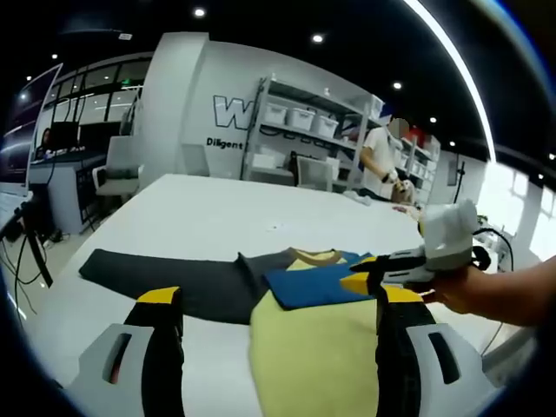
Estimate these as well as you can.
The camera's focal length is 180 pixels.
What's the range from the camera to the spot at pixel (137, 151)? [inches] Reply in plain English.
The camera is separated from the spot at pixel (137, 151) by 58.6in.
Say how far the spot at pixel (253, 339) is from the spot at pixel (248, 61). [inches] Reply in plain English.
A string stretched from the spot at pixel (253, 339) to the spot at pixel (248, 61) would measure 116.6in.
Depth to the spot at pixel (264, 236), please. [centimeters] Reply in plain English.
The distance from the camera to the spot at pixel (264, 236) is 45.1cm.
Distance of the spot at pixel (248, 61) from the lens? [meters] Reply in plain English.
Measured from the camera, the spot at pixel (248, 61) is 2.006m away.
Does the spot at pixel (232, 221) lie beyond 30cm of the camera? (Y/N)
Y.
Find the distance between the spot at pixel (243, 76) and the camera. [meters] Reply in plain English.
The camera sees the spot at pixel (243, 76) at a depth of 2.083m.
